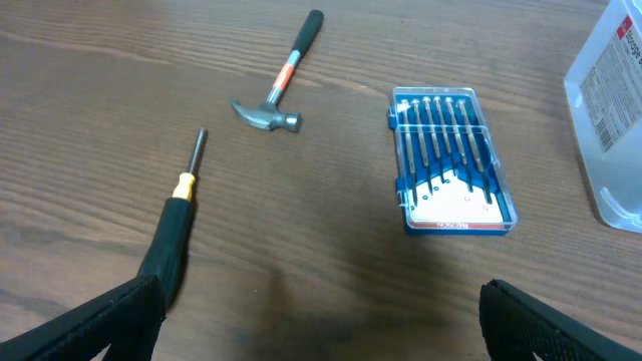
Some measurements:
To reach the hammer @ 264,118, which way would the screwdriver @ 162,265 need to slide across the image, right or left?
1) right
2) left
1) right

If the robot picked up the screwdriver @ 162,265 and carried it over to the hammer @ 264,118, would it move up or down in the image?
1) up
2) down
1) up

Would a 4cm advance of the gripper leave its fingertips short of the spot where they're even with the screwdriver @ 162,265?
1) No
2) Yes
2) Yes

Moving the gripper 30cm ahead, are its fingertips left short of the hammer @ 264,118?
1) No
2) Yes
1) No

